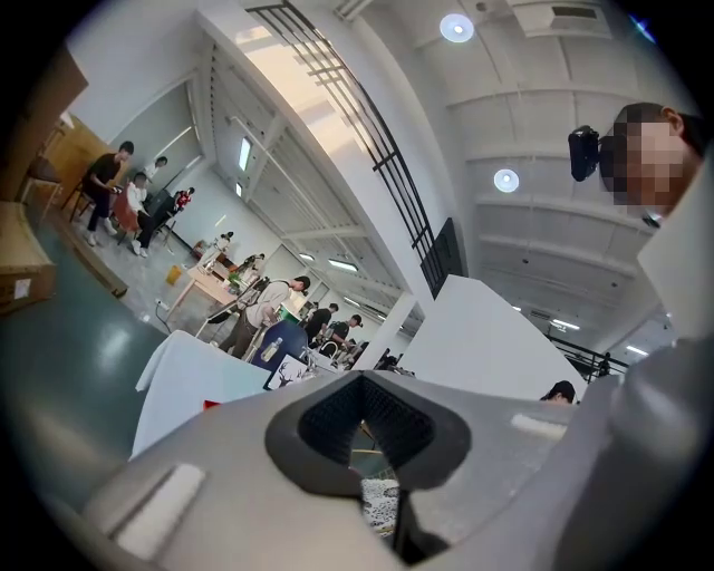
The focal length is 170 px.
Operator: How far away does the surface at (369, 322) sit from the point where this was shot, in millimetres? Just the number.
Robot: 5141
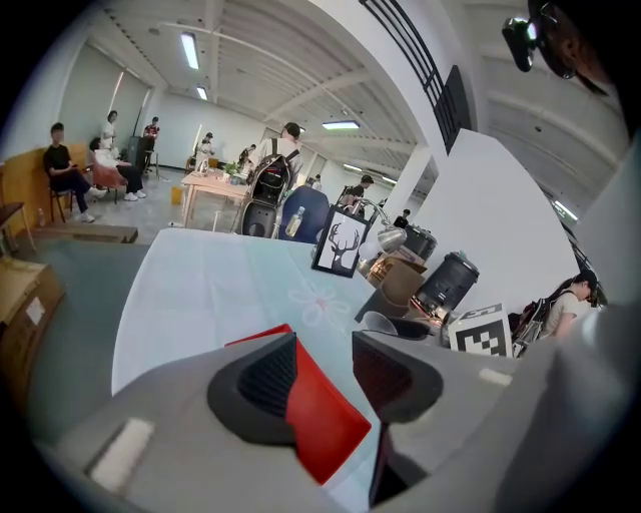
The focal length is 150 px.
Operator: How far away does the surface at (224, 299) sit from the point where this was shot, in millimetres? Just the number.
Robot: 235
